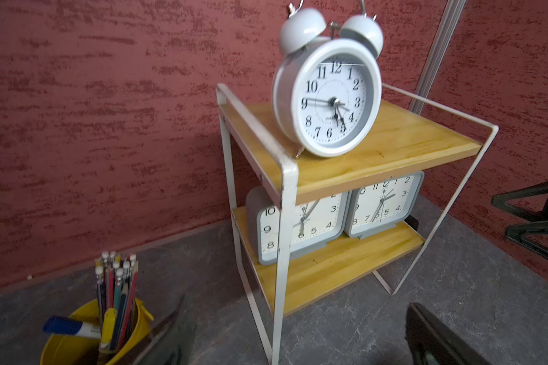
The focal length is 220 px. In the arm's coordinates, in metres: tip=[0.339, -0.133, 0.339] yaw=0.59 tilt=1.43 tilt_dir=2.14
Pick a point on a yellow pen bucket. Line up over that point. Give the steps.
Yellow pen bucket: pixel (69, 352)
Going straight down, the gripper lands: below the picture
Gap right in the picture ≈ -0.266 m
Gap up in the picture ≈ 0.068 m
Picture right, in the arm's axes = (cos(yaw), sin(yaw)) = (cos(0.59), sin(0.59)) = (0.831, 0.556)
Picture up, in the arm's axes = (-sin(yaw), cos(yaw)) = (-0.556, 0.831)
Move = gap right · picture right + gap up · picture up = -0.266 · (0.831, 0.556) + 0.068 · (-0.556, 0.831) = (-0.259, -0.091) m
Target = tip + move = (0.339, -0.133) + (-0.259, -0.091) = (0.080, -0.224) m
Distance to move = √((-0.259)² + (-0.091)²) = 0.275 m
Lined up before moving (within 0.02 m)? 0.275 ≥ 0.02, so no
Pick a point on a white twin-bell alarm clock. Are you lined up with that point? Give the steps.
White twin-bell alarm clock: pixel (325, 93)
Going straight down, the gripper lands: below the picture
Gap right in the picture ≈ 0.016 m
Gap up in the picture ≈ 0.133 m
Picture right, in the arm's axes = (cos(yaw), sin(yaw)) = (cos(0.59), sin(0.59)) = (0.831, 0.556)
Picture up, in the arm's axes = (-sin(yaw), cos(yaw)) = (-0.556, 0.831)
Move = gap right · picture right + gap up · picture up = 0.016 · (0.831, 0.556) + 0.133 · (-0.556, 0.831) = (-0.061, 0.119) m
Target = tip + move = (0.339, -0.133) + (-0.061, 0.119) = (0.278, -0.014) m
Distance to move = √((-0.061)² + 0.119²) = 0.134 m
Lined up (within 0.02 m)? 0.134 ≥ 0.02, so no
